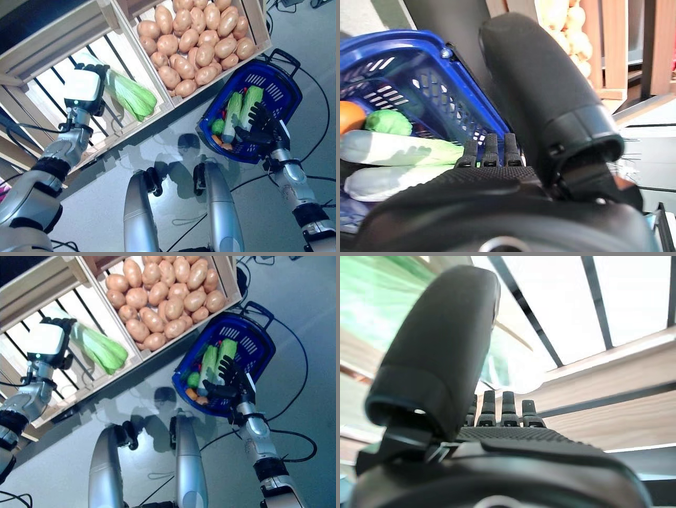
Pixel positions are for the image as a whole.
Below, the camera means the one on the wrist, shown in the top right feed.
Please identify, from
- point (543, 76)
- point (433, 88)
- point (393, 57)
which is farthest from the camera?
point (433, 88)

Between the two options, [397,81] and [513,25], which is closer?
[513,25]

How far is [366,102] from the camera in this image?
38.6 cm

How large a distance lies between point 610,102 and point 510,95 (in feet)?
1.838

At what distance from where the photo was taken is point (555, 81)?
0.200 ft

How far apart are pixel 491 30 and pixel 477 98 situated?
0.911 feet

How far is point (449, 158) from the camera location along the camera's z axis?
1.416 feet

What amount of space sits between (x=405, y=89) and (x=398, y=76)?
35 mm

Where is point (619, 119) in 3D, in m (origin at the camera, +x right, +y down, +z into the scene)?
(0.338, -0.014, 0.478)

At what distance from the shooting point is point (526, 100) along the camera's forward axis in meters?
0.063

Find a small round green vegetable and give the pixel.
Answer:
(388, 122)

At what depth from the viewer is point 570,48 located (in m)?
0.438

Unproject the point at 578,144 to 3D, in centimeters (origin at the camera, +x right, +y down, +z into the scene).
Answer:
(2.3, 0.7, 5.1)

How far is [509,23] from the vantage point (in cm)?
8.0

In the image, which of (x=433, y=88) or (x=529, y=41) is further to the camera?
(x=433, y=88)

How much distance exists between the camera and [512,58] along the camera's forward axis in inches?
2.77

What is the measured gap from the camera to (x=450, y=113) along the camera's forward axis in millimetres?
396

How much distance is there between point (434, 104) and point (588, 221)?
0.388 m
